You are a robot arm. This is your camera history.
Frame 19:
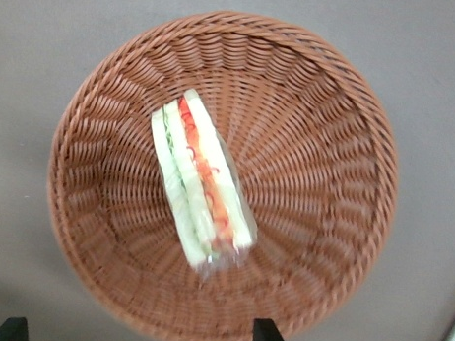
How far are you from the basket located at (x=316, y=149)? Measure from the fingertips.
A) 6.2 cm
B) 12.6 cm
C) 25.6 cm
C
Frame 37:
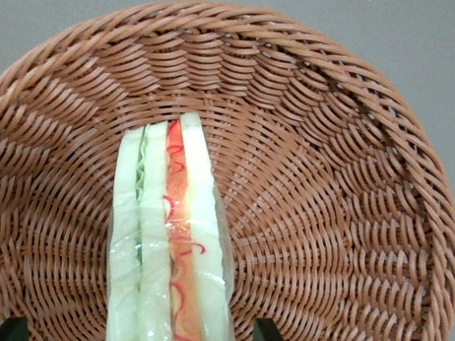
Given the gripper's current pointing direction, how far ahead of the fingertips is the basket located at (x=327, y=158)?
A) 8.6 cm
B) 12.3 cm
A
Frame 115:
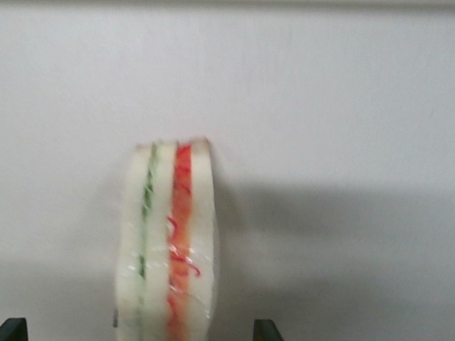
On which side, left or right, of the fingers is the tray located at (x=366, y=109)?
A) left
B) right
B
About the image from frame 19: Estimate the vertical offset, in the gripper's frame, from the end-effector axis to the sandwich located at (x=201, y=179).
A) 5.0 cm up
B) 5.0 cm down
A
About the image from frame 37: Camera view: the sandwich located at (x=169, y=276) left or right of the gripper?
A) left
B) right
B
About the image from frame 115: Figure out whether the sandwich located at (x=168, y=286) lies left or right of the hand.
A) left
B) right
B
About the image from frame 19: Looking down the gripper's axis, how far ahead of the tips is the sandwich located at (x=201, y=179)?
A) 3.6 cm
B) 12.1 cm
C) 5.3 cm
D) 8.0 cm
B
